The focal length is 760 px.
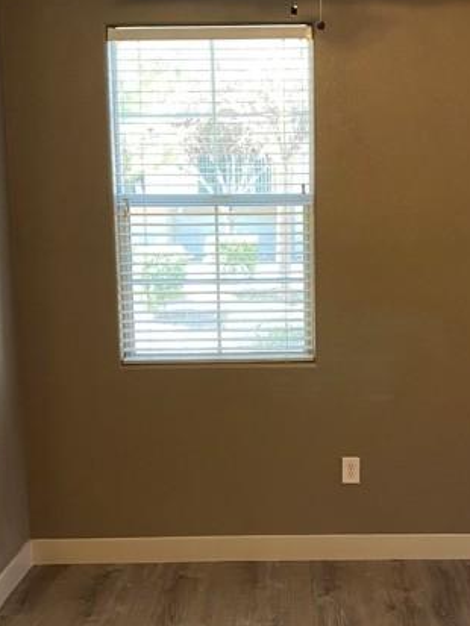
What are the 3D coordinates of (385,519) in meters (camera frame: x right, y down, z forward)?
(0.69, 0.94, 3.42)

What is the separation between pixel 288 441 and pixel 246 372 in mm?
371

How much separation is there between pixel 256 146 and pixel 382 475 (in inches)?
61.6

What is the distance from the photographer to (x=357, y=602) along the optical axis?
3.04 metres

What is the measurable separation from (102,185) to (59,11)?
29.2 inches

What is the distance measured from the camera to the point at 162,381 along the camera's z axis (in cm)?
343

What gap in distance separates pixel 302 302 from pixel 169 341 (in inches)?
24.4

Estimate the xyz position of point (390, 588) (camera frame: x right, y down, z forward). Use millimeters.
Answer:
(652, 1158, 3145)

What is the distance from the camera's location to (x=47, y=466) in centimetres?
352

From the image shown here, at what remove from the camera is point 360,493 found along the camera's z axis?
11.2ft

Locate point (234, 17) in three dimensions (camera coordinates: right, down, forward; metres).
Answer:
(0.00, -1.24, 3.24)

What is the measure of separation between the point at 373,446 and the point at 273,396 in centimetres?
51

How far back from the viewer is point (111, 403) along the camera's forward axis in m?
3.47

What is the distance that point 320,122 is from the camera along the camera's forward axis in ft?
10.7

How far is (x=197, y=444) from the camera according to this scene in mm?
3454

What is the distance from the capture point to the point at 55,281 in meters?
3.43

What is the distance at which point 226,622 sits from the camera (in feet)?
9.63

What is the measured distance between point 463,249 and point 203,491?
5.20ft
